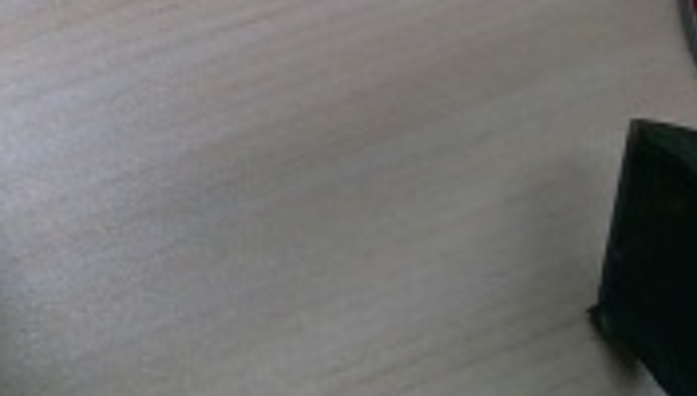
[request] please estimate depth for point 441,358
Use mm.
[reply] approx. 107 mm
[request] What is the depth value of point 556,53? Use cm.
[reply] approx. 12.7 cm
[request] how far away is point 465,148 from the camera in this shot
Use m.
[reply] approx. 0.119 m
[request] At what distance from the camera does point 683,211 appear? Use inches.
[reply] approx. 3.4 in
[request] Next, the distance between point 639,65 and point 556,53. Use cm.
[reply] approx. 1.2 cm
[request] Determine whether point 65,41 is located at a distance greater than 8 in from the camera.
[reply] no
